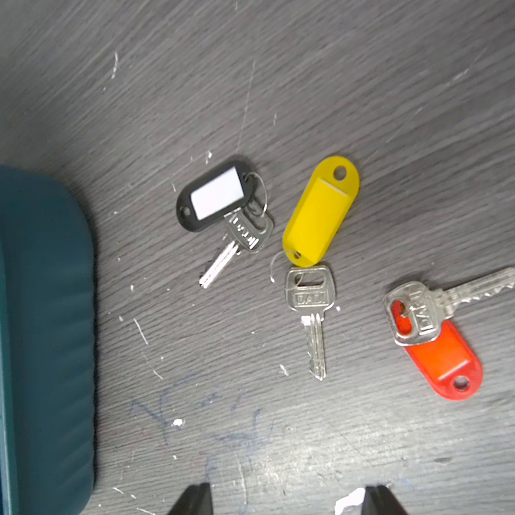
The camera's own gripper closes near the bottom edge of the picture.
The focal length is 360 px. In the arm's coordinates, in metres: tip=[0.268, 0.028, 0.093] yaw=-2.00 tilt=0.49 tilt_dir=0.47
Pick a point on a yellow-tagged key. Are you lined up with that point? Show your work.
Yellow-tagged key: at (331, 190)
Going straight down, the gripper lands at: (368, 380)
Error right in the image ≈ -0.018 m
Error up in the image ≈ 0.083 m
Image right, in the arm's axes = (cos(yaw), sin(yaw)) = (cos(-2.00), sin(-2.00)) = (-0.416, -0.909)
Image up, in the arm's axes = (-sin(yaw), cos(yaw)) = (0.909, -0.416)
Move = error right * image right + error up * image up = -0.018 * (-0.416, -0.909) + 0.083 * (0.909, -0.416) = (0.083, -0.018) m
Target = tip + move = (0.268, 0.028) + (0.083, -0.018) = (0.351, 0.010) m
Distance to move = sqrt(0.083^2 + (-0.018)^2) = 0.085 m
Lined up (within 0.02 m)? 0.085 >= 0.02, so no
